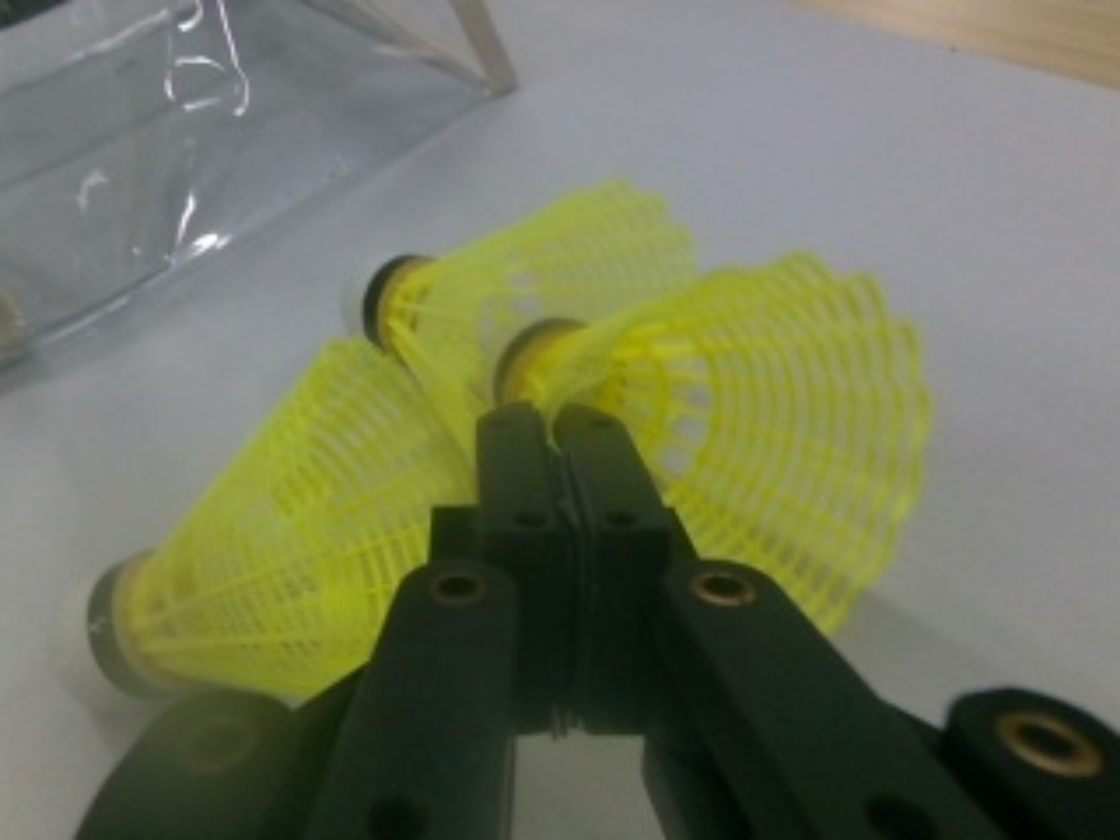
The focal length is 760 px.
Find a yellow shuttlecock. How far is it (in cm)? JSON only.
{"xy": [246, 607], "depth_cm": 10.7}
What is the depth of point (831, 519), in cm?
13.1
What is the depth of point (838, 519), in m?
0.131
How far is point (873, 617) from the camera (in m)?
0.132
